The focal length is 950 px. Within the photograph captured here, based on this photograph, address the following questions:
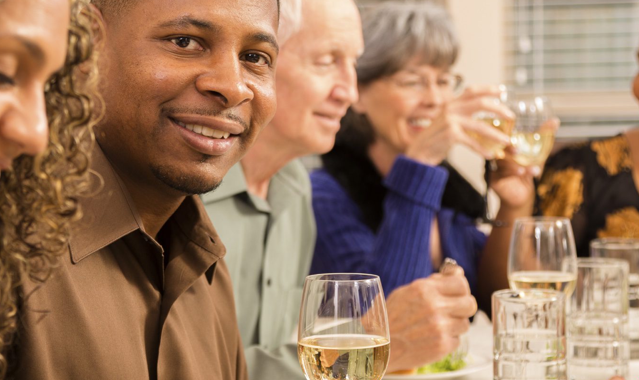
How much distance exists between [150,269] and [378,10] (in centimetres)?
181

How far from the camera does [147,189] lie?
133 cm

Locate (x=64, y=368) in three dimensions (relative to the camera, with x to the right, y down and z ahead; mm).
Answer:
(-304, 213, 1119)

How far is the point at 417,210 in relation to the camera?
239cm

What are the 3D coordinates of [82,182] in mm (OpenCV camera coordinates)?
(-251, -7, 988)

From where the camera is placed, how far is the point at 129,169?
1333mm

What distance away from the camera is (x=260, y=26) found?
1.33 m

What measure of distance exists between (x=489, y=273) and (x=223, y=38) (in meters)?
1.51

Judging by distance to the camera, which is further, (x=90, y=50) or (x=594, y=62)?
(x=594, y=62)

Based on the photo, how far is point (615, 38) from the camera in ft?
12.9

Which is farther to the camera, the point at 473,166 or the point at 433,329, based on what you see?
the point at 473,166

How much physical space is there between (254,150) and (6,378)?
1113 mm

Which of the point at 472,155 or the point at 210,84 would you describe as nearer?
the point at 210,84

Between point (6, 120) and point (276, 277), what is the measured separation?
1292mm

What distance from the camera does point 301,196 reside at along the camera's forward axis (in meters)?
2.22

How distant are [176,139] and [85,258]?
0.22 meters

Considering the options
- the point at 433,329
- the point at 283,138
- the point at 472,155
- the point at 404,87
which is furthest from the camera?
the point at 472,155

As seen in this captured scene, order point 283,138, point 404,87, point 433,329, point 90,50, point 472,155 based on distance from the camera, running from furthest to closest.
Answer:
point 472,155 → point 404,87 → point 283,138 → point 433,329 → point 90,50

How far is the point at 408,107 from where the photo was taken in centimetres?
277

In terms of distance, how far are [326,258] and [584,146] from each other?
36.6 inches

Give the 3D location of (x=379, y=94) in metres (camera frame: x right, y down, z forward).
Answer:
(0.18, -0.28, 2.79)

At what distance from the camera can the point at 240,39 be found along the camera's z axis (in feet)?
4.32

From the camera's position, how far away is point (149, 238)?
1.24 m
